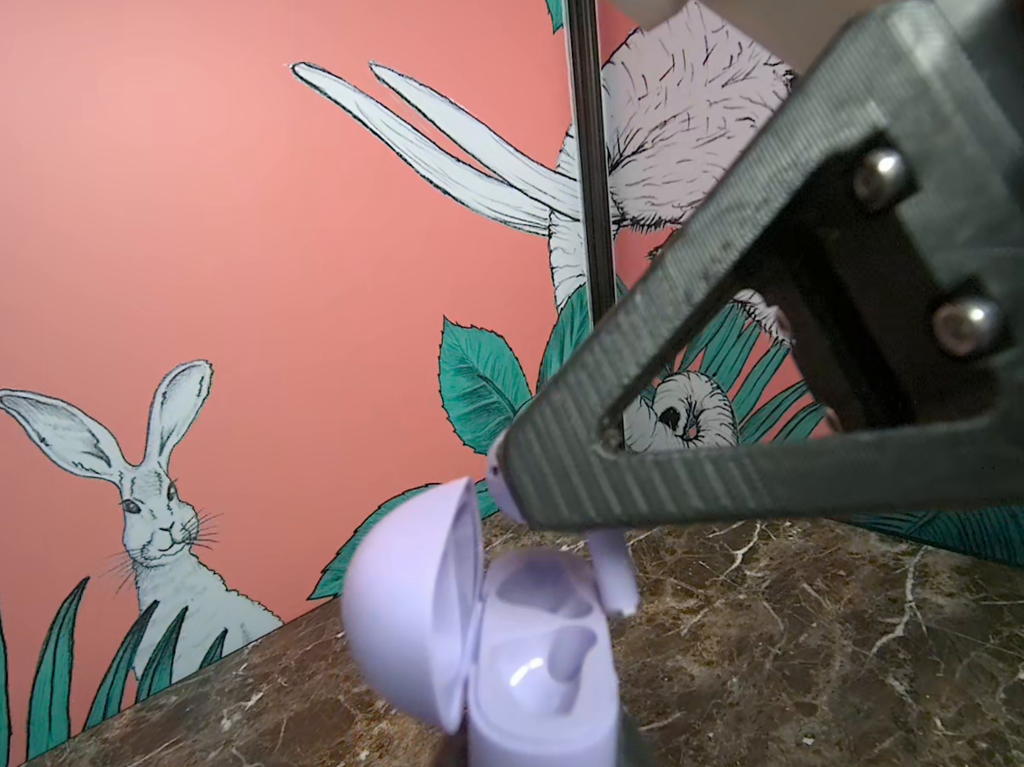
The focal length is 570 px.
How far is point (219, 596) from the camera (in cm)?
61.7
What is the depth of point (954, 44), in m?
0.07
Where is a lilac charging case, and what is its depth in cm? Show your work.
Pixel: (491, 649)
Edge pixels: (433, 725), (599, 599)
Apparent size = √((599 − 433)² + (725 − 599)²) = 208 px
Physical size ≈ 2.9 cm
Depth = focal length × physical size / apparent size = 570 × 2.9 / 208 = 7.9 cm
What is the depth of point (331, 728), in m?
0.48
